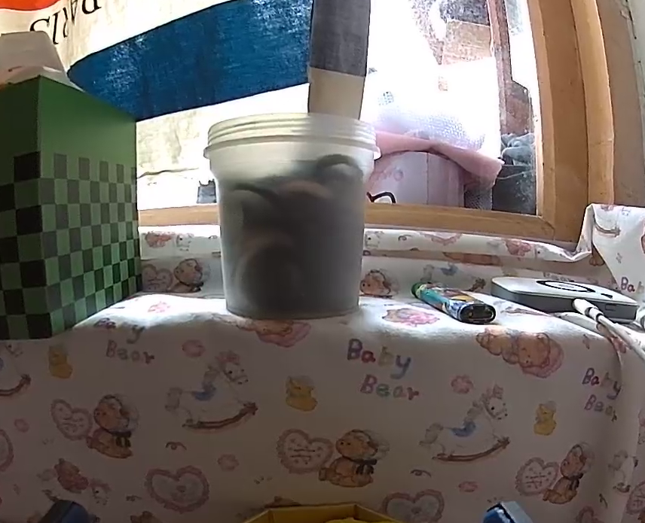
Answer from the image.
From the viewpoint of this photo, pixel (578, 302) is 0.25 m away.
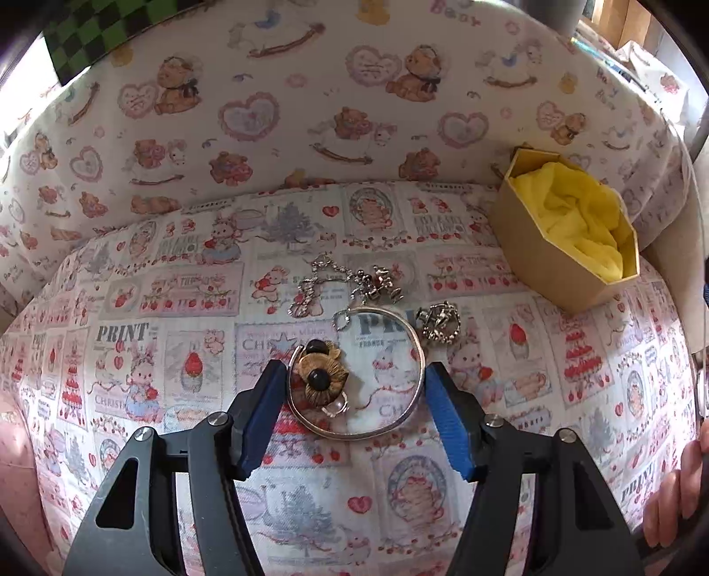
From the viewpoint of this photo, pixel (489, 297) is 0.14 m away.
